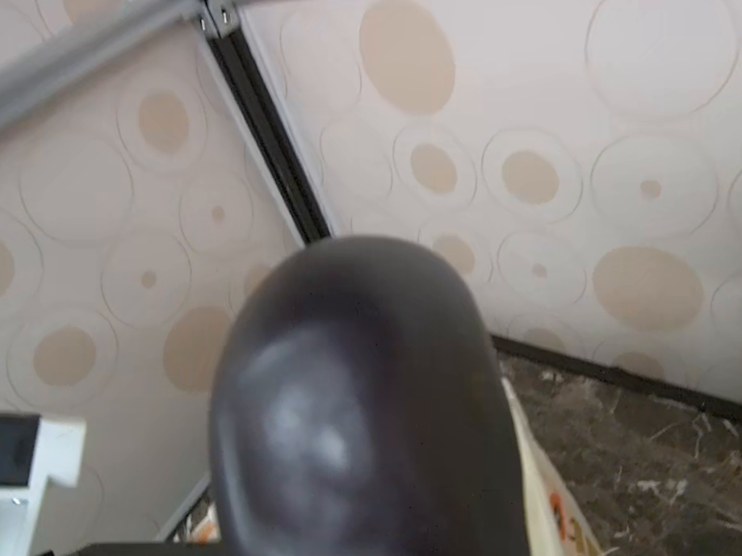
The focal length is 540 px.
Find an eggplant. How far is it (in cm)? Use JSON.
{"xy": [365, 442], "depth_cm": 6.8}
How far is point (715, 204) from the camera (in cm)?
44.6
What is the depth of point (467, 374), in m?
0.078
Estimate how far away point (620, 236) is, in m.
0.519
